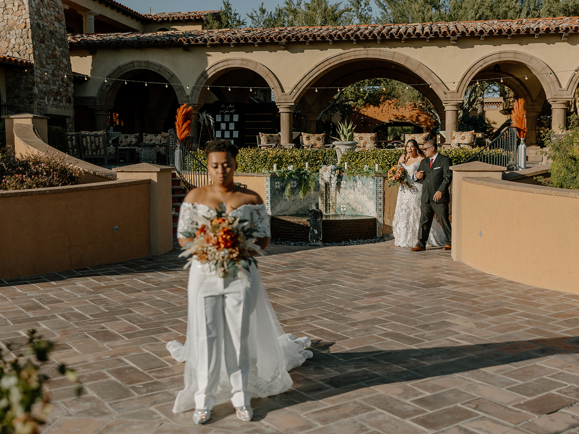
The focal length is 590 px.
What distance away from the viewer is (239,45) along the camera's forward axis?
19.9 metres

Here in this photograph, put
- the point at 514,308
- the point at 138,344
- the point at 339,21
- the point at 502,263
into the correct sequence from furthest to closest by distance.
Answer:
the point at 339,21, the point at 502,263, the point at 514,308, the point at 138,344

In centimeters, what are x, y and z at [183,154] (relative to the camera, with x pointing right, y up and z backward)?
(-253, 149, -1413)

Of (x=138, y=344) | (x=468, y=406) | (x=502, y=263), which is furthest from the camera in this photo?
(x=502, y=263)

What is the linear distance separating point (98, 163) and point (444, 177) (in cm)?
1159

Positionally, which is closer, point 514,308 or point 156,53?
point 514,308

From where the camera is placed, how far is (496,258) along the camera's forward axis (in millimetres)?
7651

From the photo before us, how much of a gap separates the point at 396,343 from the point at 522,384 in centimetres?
118

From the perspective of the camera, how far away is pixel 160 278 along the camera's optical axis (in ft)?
25.2

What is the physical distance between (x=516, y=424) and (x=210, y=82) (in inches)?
721

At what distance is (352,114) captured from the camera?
32.6 m

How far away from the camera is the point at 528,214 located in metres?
6.98

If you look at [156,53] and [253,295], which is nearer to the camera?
[253,295]

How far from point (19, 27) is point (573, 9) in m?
24.4

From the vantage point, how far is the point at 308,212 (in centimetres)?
1160

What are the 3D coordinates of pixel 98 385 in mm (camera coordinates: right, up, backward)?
(-1319, -1167, -4113)

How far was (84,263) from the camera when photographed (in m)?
8.32

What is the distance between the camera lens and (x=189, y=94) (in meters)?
20.3

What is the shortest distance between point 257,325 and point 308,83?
16.6 m

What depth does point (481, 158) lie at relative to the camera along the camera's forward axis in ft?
47.5

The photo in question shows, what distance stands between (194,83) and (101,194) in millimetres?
12514

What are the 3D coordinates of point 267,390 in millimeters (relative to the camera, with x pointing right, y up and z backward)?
(-147, -1147, -3909)
